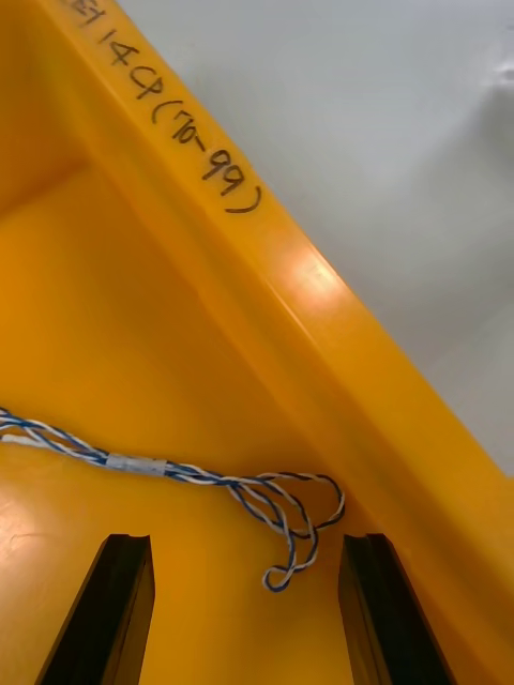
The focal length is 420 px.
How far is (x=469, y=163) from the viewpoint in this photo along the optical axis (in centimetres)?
18.8

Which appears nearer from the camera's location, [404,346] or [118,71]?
[118,71]

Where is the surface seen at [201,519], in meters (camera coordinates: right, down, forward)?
(-0.016, 0.061, 0.144)

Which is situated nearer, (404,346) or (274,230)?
(274,230)

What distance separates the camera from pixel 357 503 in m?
0.147

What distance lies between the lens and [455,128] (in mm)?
191

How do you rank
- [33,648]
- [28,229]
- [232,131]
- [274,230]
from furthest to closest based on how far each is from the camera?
[232,131]
[28,229]
[33,648]
[274,230]

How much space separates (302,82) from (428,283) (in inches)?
4.29

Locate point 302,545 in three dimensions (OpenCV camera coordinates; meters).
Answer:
(0.019, 0.069, 0.143)

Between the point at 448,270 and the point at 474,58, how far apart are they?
0.113 m

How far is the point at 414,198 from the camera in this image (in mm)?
182

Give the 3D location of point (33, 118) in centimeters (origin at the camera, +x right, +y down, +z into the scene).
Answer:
(-7.3, -7.6, 14.2)

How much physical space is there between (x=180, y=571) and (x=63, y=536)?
0.134ft

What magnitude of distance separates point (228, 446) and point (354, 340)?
0.074m

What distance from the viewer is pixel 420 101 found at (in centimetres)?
19.4

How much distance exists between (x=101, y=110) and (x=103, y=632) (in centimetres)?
12.7

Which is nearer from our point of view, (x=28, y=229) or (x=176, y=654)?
(x=176, y=654)

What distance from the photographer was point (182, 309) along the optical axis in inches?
6.30

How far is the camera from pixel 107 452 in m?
0.145

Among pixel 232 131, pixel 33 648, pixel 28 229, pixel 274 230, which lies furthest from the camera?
pixel 232 131

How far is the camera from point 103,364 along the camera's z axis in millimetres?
154

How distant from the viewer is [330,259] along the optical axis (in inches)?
6.83

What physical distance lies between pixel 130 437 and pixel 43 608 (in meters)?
0.060
